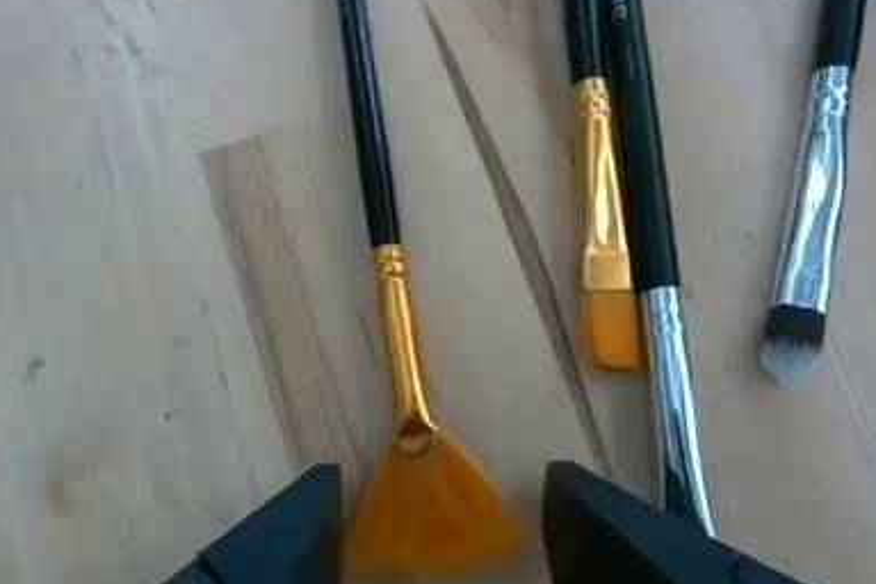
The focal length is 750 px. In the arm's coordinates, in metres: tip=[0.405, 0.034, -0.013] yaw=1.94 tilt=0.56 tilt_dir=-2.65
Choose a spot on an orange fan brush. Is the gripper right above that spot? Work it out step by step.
Orange fan brush: at (398, 382)
Going straight down, the gripper lands at: (461, 501)
Gap right in the image: about -0.009 m
Gap up in the image: about 0.018 m
Image right, in the arm's axes = (cos(yaw), sin(yaw)) = (cos(1.94), sin(1.94)) = (-0.361, 0.933)
Image up, in the arm's axes = (-sin(yaw), cos(yaw)) = (-0.933, -0.361)
Move = gap right * image right + gap up * image up = -0.009 * (-0.361, 0.933) + 0.018 * (-0.933, -0.361) = (-0.014, -0.015) m
Goal = tip + move = (0.405, 0.034) + (-0.014, -0.015) = (0.391, 0.019) m
Distance to move = sqrt((-0.014)^2 + (-0.015)^2) = 0.021 m
Lined up (within 0.02 m)? 0.021 >= 0.02, so no
